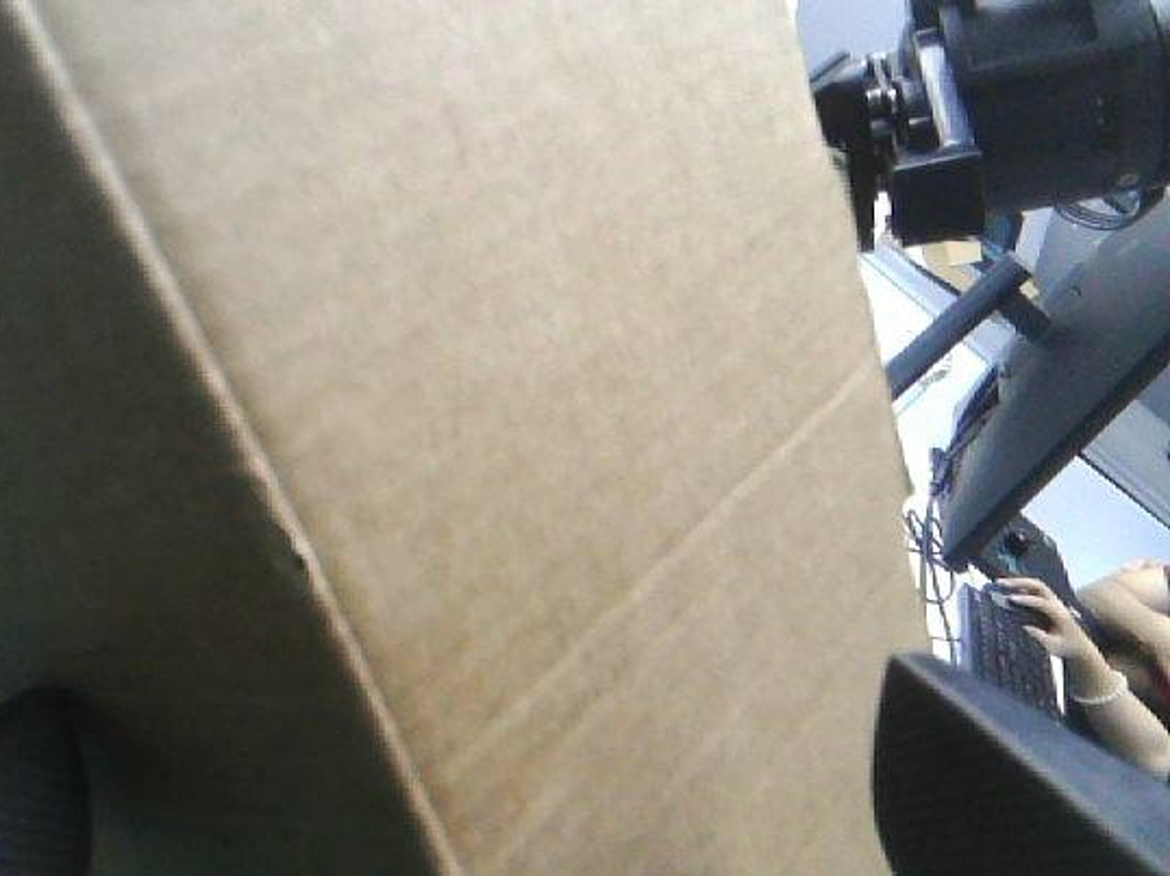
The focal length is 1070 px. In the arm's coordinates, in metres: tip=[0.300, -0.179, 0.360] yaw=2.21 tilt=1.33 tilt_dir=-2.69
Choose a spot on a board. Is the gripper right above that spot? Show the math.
Board: pixel (538, 433)
Spot straight below the gripper: (480, 749)
Error right in the image ≈ -0.009 m (measured in the arm's xy plane; from this camera angle, the point appears right of the landing spot)
Error up in the image ≈ 0.024 m
Image right, in the arm's axes = (cos(yaw), sin(yaw)) = (cos(2.21), sin(2.21)) = (-0.597, 0.803)
Image up, in the arm's axes = (-sin(yaw), cos(yaw)) = (-0.803, -0.597)
Move = error right × image right + error up × image up = -0.009 × (-0.597, 0.803) + 0.024 × (-0.803, -0.597) = (-0.014, -0.022) m
Target = tip + move = (0.300, -0.179) + (-0.014, -0.022) = (0.286, -0.201) m
Length of the move = √((-0.014)² + (-0.022)²) = 0.026 m
Lined up (within 0.02 m)? 0.026 ≥ 0.02, so no
